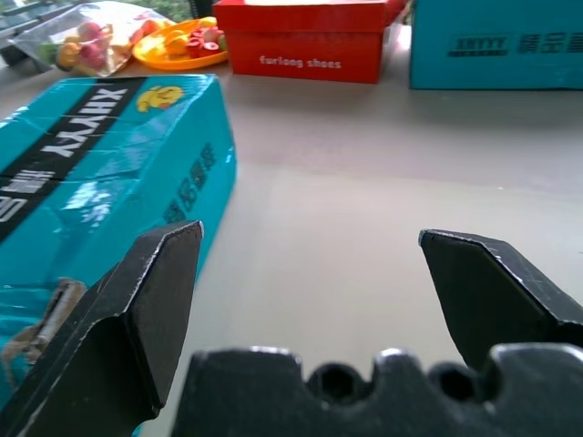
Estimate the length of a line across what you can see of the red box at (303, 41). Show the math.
Physical span: about 18.0 cm
Endpoints: (227, 41), (383, 41)
Span in pixels = 383 - 227 = 156 px
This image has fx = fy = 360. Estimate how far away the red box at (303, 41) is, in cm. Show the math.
Depth = focal length * physical span / span in pixels = 360 * 18.0 / 156 = 41.5 cm
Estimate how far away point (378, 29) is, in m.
0.358
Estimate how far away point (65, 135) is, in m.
0.215
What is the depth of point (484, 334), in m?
0.073
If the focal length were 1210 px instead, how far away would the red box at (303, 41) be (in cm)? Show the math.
Depth = focal length * physical span / span in pixels = 1210 * 18.0 / 156 = 139.6 cm
